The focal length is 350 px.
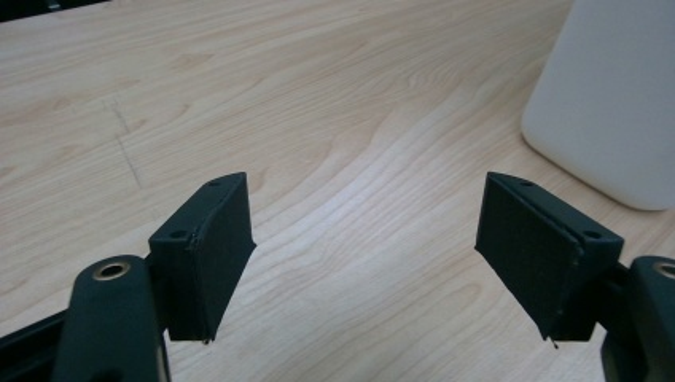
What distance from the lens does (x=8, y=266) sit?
0.173 metres

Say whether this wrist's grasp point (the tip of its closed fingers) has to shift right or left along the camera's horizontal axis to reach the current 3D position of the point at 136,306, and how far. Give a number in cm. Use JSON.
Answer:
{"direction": "left", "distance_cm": 4.4}

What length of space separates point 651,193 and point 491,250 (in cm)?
16.2

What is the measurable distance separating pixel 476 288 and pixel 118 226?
19.3 centimetres

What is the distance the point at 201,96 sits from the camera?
0.890 ft

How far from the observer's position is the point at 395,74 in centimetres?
29.9

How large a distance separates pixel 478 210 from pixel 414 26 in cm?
24.4

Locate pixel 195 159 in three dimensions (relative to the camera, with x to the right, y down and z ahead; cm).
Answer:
(-9.3, -2.1, 22.6)

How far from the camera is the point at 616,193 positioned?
0.202 metres

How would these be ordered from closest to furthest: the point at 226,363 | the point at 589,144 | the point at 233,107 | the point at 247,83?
the point at 226,363 → the point at 589,144 → the point at 233,107 → the point at 247,83

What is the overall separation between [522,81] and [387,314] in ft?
0.793

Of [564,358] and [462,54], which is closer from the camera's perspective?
[564,358]

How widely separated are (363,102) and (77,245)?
206mm

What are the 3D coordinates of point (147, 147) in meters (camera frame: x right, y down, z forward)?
(-0.129, -0.030, 0.232)

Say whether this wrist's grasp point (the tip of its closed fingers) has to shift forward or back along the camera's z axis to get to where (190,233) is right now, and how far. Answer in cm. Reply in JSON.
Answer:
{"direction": "back", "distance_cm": 4.0}

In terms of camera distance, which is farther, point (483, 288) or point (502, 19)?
point (502, 19)

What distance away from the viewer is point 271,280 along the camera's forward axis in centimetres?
17.1

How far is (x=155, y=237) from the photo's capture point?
0.070 meters

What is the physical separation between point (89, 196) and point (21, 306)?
6.7 centimetres

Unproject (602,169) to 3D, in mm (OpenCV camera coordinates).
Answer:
(156, -13, 202)

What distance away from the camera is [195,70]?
0.973 ft

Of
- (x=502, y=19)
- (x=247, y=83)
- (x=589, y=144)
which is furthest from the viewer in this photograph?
(x=502, y=19)

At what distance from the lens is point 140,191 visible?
0.678ft

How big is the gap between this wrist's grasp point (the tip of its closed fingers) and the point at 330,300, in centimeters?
7.5

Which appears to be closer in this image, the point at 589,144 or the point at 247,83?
the point at 589,144

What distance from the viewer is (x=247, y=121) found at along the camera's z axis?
0.252 m

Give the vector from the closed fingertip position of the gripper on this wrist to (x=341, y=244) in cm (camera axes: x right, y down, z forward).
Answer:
(-0.8, 2.6, 7.4)
